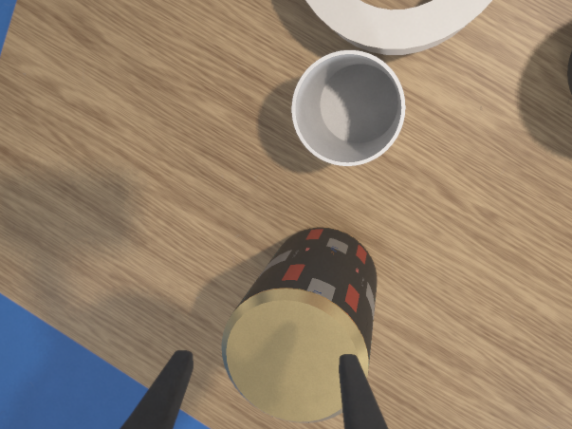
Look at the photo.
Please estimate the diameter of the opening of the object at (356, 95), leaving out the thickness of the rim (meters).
Roughly 0.051m

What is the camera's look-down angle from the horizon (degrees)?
Roughly 70 deg

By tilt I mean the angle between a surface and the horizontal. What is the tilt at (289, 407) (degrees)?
Roughly 0 deg

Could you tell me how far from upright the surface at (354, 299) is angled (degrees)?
Roughly 0 deg

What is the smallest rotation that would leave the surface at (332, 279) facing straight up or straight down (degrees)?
Roughly 90 deg

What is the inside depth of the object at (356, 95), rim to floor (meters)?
Roughly 0.071m

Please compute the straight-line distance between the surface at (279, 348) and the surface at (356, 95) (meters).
Roughly 0.160m

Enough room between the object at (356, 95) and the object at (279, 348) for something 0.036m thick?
Yes

